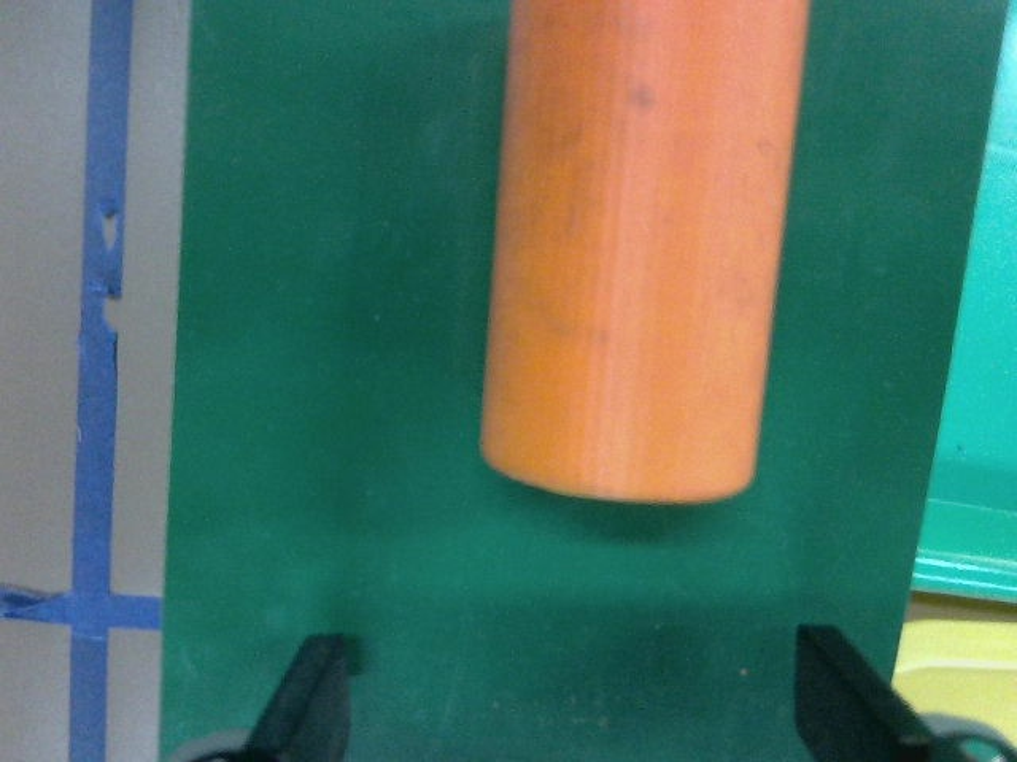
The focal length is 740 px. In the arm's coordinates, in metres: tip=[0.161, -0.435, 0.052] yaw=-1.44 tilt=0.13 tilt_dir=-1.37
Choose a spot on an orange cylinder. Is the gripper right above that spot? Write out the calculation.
Orange cylinder: pixel (652, 110)
Spot straight below the gripper: (566, 646)
Offset right in the image ≈ 0.006 m
Offset up in the image ≈ 0.102 m
Image right, in the arm's axes = (cos(yaw), sin(yaw)) = (cos(-1.44), sin(-1.44)) = (0.130, -0.991)
Image up, in the arm's axes = (-sin(yaw), cos(yaw)) = (0.991, 0.130)
Move = offset right * image right + offset up * image up = 0.006 * (0.130, -0.991) + 0.102 * (0.991, 0.130) = (0.102, 0.007) m
Target = tip + move = (0.161, -0.435) + (0.102, 0.007) = (0.263, -0.428) m
Length of the move = sqrt(0.102^2 + 0.007^2) = 0.102 m
Lined up (within 0.02 m)? 0.102 >= 0.02, so no
